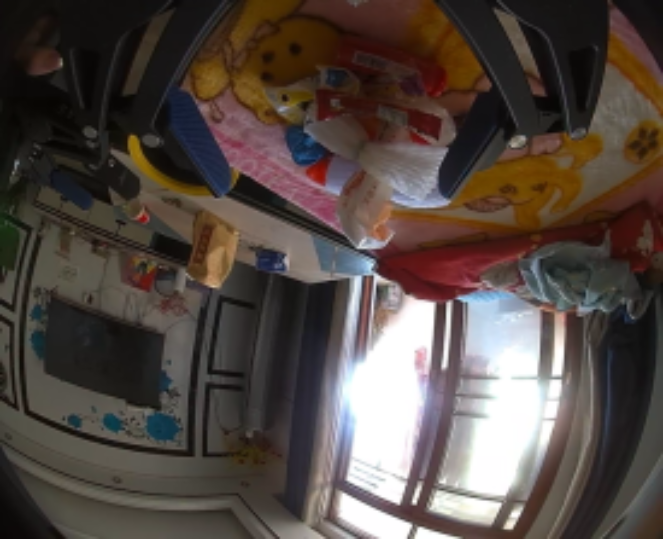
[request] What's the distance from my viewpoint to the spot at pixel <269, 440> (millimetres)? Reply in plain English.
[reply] About 2251 millimeters from the camera.
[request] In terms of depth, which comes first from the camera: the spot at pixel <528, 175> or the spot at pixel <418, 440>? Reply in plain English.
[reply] the spot at pixel <528, 175>
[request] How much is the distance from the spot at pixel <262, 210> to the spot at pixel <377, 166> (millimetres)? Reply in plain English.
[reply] Close to 694 millimeters.
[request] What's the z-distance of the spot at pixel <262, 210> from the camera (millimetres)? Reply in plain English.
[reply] The depth is 826 millimeters.
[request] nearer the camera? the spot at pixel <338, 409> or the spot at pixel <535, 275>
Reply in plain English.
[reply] The spot at pixel <535, 275> is nearer.
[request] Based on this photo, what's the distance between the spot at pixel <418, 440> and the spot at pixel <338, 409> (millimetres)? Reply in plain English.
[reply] 713 millimeters
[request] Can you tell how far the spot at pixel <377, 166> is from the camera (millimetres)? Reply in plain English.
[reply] The depth is 197 millimeters.
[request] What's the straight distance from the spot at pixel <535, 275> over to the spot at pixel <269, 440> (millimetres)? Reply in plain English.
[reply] Best guess: 2856 millimeters.
